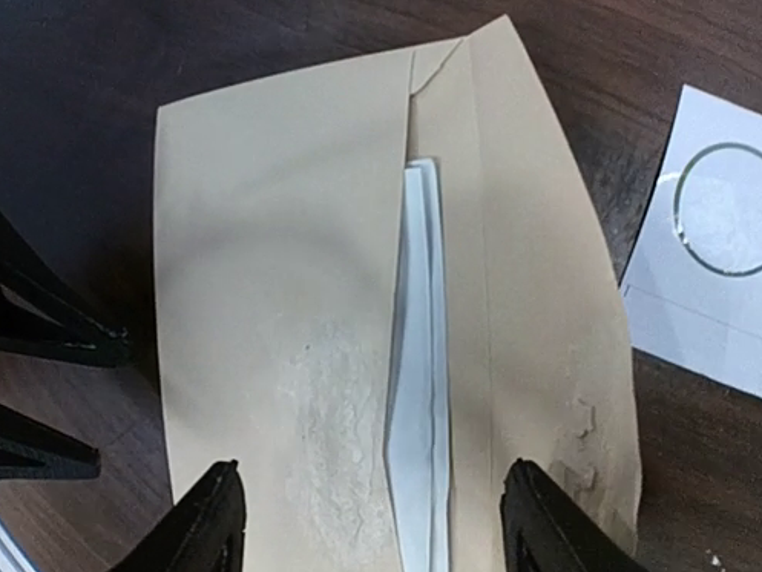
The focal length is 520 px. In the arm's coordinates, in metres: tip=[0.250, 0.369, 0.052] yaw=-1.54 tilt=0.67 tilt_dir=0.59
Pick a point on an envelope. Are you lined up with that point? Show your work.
Envelope: pixel (276, 201)
Spot straight below the gripper: (429, 441)
Gap right in the image ~ -0.044 m
Gap up in the image ~ 0.066 m
Image right, in the arm's axes = (cos(yaw), sin(yaw)) = (cos(-1.54), sin(-1.54)) = (0.031, -1.000)
Image up, in the arm's axes = (-sin(yaw), cos(yaw)) = (1.000, 0.031)
Move = gap right * image right + gap up * image up = -0.044 * (0.031, -1.000) + 0.066 * (1.000, 0.031) = (0.065, 0.046) m
New position = tip + move = (0.250, 0.369) + (0.065, 0.046) = (0.315, 0.415) m
Distance to move = sqrt(0.065**2 + 0.046**2) = 0.080 m
Lined up (within 0.02 m)? 0.080 >= 0.02, so no
